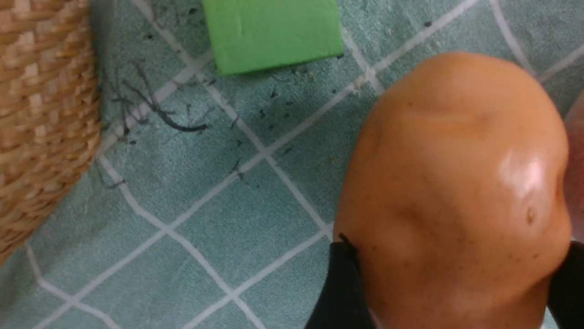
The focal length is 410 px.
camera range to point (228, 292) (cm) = 17
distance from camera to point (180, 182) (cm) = 15
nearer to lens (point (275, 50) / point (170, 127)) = point (275, 50)
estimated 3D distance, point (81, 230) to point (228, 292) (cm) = 6
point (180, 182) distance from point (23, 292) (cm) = 8
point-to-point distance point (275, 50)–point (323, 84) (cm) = 4
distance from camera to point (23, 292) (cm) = 16
